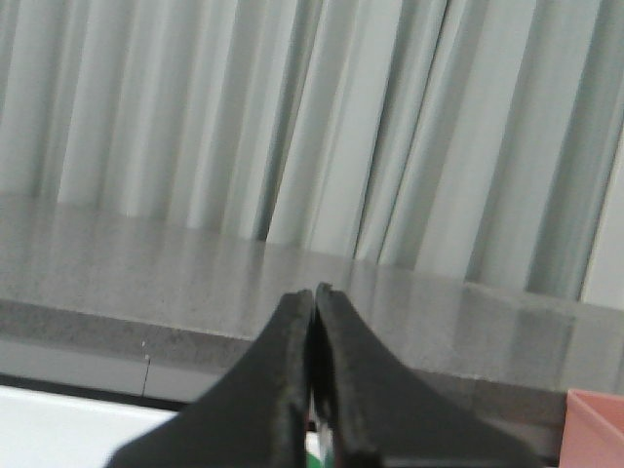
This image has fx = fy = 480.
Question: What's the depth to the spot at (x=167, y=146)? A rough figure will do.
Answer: 113 cm

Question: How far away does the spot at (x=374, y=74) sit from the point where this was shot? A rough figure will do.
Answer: 113 cm

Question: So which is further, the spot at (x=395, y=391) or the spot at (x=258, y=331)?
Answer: the spot at (x=258, y=331)

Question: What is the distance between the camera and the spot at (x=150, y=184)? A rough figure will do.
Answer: 113 cm

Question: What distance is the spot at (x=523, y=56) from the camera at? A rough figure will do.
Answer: 119 cm

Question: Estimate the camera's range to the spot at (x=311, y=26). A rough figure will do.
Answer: 115 cm

